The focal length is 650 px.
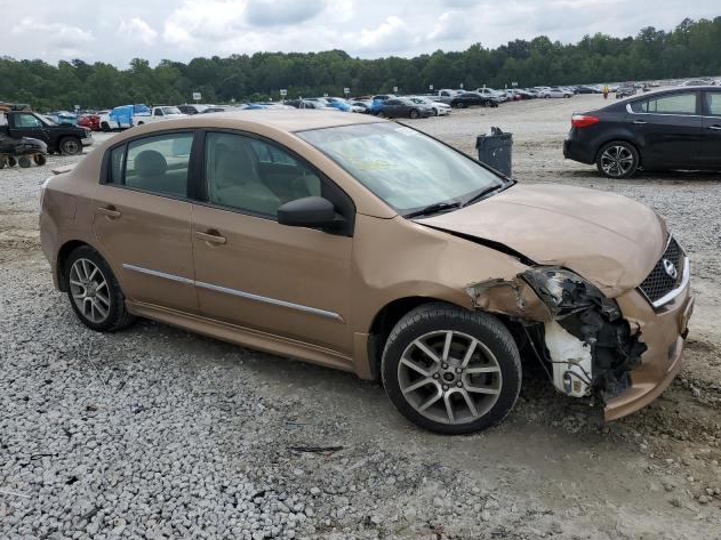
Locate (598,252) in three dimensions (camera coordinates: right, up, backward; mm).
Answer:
(1181, 85, -3233)

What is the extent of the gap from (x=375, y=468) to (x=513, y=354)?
2.92 ft

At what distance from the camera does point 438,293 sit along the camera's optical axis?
3.26m

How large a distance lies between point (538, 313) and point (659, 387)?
2.50 feet

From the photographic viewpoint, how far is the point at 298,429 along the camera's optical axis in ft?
11.9

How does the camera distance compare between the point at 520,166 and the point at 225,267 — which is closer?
the point at 225,267

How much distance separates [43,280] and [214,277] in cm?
359

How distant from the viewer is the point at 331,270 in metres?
3.60

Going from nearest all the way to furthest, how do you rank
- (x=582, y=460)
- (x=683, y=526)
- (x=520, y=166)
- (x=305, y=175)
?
1. (x=683, y=526)
2. (x=582, y=460)
3. (x=305, y=175)
4. (x=520, y=166)

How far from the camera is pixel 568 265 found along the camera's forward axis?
10.3 ft

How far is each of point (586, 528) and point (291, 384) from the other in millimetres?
2014

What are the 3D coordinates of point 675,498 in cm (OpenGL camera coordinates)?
(140, -101, -288)

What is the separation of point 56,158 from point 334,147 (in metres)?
21.7

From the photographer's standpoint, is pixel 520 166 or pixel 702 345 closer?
pixel 702 345

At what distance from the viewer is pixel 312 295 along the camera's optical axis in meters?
3.70

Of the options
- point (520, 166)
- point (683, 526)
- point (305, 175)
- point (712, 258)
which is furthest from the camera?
point (520, 166)

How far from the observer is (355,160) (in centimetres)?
387

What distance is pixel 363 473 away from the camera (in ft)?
10.5

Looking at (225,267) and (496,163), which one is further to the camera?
(496,163)

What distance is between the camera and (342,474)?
320 cm

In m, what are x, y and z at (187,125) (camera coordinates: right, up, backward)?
(-1.16, 0.98, -4.38)

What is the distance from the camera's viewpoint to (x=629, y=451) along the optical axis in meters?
3.25

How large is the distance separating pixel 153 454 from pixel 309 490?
2.97 ft
